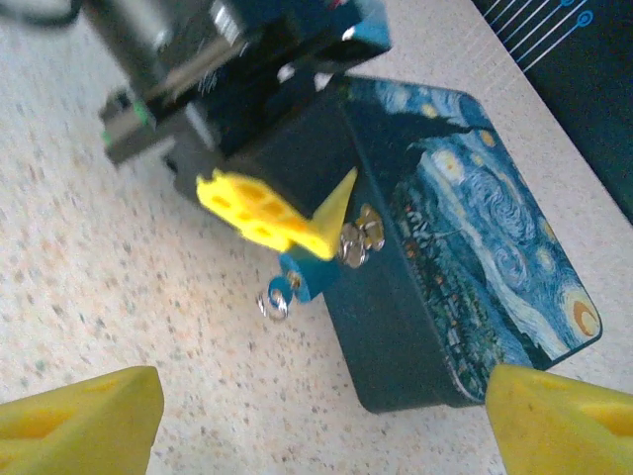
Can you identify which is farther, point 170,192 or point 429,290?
point 170,192

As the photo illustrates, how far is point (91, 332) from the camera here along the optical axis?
16.6 centimetres

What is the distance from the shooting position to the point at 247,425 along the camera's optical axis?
0.179m

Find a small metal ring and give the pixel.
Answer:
(274, 301)

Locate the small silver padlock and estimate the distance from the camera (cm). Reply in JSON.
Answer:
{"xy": [361, 237], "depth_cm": 18.4}

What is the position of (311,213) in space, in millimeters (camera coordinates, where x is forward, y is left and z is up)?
(144, 3, 11)

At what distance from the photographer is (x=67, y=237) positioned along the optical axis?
0.585 ft

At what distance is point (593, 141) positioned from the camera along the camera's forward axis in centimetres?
52.0

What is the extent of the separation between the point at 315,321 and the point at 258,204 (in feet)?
0.310

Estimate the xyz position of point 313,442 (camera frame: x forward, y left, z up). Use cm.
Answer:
(18.9, 0.2, -9.9)

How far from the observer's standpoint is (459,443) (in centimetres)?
22.9

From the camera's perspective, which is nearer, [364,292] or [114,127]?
[114,127]

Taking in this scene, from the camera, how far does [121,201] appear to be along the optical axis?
198 millimetres

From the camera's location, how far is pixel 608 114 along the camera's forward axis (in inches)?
19.72

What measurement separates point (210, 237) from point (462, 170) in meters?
0.146

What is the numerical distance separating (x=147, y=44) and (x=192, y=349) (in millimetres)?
129

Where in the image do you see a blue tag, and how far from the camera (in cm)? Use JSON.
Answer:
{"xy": [302, 279], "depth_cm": 16.4}

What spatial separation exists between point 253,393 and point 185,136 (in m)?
0.124

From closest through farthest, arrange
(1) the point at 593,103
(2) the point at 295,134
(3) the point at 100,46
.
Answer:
(2) the point at 295,134 → (3) the point at 100,46 → (1) the point at 593,103

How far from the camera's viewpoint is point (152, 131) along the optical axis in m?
0.134
